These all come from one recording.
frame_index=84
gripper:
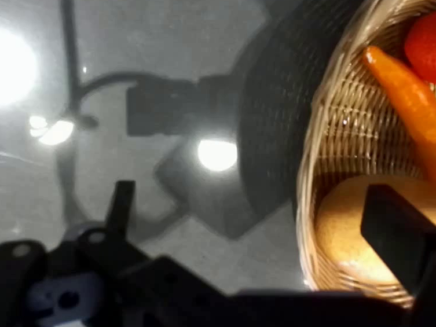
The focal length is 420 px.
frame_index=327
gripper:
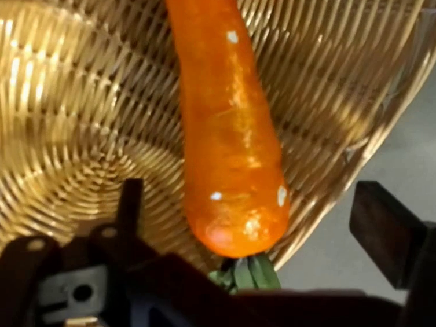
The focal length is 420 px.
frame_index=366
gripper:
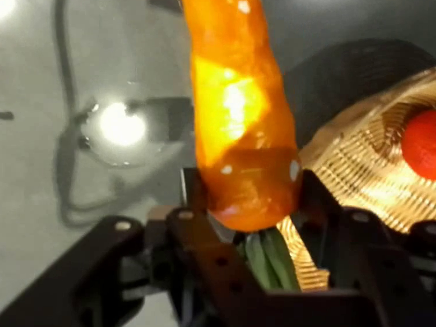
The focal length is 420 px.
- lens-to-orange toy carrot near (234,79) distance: 14 cm
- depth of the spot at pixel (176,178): 30 cm
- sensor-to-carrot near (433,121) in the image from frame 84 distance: 26 cm
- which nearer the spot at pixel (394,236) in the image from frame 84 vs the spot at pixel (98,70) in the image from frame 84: The spot at pixel (394,236) in the image from frame 84
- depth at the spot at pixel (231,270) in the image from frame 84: 30 cm
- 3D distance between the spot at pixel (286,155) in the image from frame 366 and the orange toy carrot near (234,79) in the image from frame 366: 3 cm
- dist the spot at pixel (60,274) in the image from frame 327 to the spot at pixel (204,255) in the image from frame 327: 8 cm
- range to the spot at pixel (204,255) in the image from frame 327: 18 cm
